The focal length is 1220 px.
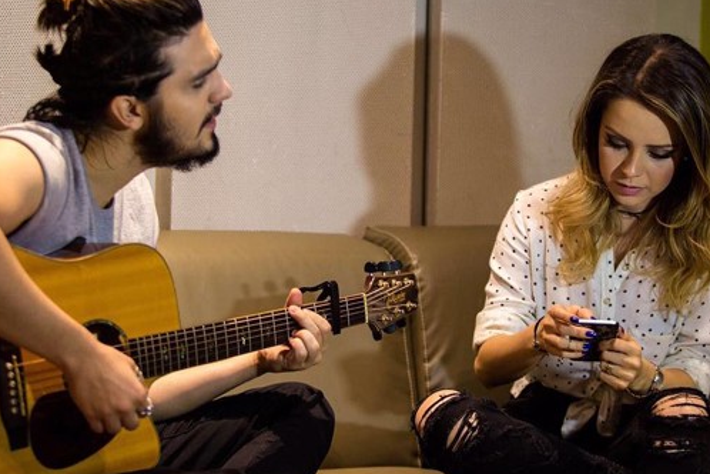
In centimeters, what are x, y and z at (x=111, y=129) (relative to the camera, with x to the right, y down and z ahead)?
(-37, -17, 188)

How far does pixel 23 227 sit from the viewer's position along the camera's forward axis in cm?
174

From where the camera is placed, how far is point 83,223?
1.83 m

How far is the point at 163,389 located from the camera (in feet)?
6.50

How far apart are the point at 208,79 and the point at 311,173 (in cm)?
103

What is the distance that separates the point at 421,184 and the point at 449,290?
484mm

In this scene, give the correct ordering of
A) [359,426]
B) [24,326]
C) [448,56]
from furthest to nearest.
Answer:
1. [448,56]
2. [359,426]
3. [24,326]

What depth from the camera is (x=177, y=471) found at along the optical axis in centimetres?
178

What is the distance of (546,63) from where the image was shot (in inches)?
128

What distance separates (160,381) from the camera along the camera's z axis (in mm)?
1987

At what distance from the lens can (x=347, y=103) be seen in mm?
3001

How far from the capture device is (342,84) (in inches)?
118

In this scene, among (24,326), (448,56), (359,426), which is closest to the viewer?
(24,326)

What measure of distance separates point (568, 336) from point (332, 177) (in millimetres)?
984

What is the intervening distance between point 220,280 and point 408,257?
475mm

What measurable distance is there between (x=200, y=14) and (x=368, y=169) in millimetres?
1194

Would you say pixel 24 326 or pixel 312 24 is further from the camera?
pixel 312 24

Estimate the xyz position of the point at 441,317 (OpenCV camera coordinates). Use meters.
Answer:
(0.20, 0.18, 2.77)

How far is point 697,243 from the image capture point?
2.41 metres

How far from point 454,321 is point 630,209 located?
20.9 inches

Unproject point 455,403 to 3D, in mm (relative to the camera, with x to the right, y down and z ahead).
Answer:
(186, 307, 2242)

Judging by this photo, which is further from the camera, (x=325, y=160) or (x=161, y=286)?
(x=325, y=160)

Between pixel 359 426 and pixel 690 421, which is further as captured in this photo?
pixel 359 426
